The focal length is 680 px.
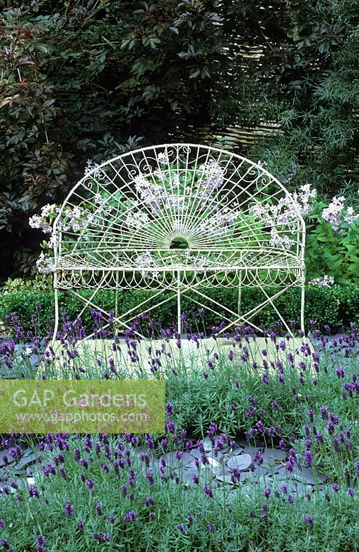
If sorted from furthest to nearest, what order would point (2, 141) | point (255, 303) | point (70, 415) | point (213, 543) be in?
point (2, 141), point (255, 303), point (70, 415), point (213, 543)

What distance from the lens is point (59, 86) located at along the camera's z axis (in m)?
5.66

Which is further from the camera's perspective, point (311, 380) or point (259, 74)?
point (259, 74)

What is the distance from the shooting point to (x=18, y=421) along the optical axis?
105 inches

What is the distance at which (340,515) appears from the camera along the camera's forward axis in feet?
6.63

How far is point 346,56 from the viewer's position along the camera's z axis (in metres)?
5.73

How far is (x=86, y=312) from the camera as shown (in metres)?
4.48

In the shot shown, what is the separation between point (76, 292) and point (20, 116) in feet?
5.19

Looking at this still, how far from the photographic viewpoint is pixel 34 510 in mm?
1999

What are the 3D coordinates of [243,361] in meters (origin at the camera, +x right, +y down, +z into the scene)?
(0.26, 0.35, 2.76)

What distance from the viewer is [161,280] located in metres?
4.77

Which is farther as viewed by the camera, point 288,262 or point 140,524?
point 288,262

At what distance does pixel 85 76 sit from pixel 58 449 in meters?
4.26

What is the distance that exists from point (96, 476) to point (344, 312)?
8.70 feet

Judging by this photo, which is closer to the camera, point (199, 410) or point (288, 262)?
point (199, 410)

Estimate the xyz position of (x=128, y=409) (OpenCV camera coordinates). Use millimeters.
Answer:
(-201, 521, 2637)

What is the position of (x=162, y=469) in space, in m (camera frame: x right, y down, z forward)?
(-0.05, 0.58, 2.03)

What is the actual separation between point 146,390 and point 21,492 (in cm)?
90

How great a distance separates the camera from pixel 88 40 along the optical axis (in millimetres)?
5887

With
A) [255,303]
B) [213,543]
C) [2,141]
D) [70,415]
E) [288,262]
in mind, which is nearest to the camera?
[213,543]

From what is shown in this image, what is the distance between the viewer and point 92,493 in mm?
2111

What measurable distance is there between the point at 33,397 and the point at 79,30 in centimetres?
394

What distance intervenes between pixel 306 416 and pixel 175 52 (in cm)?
399
